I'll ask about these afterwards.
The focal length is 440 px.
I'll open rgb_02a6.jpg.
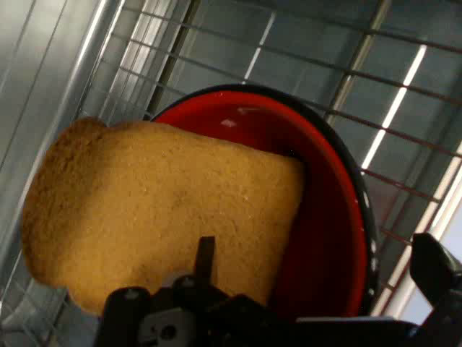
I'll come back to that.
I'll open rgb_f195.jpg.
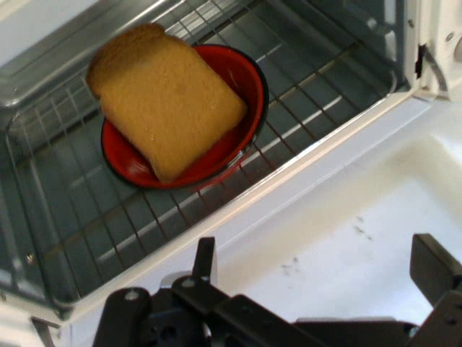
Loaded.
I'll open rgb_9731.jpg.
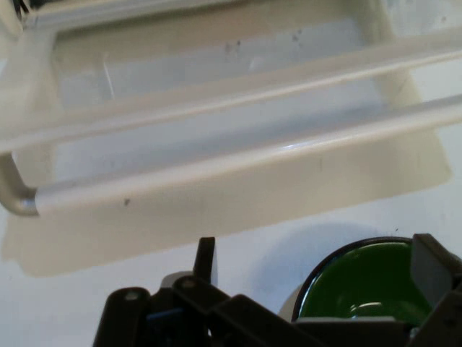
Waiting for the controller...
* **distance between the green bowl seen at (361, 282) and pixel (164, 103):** 19.8 cm
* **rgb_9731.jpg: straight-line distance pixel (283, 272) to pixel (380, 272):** 8.1 cm
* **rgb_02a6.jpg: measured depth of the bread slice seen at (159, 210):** 22.2 cm
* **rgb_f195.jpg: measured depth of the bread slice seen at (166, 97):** 40.0 cm
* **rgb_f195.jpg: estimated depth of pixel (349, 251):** 39.4 cm
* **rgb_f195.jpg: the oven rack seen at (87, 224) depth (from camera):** 46.5 cm
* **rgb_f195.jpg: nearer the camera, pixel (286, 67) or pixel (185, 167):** Pixel (185, 167)
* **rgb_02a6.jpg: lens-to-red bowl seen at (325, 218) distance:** 20.3 cm
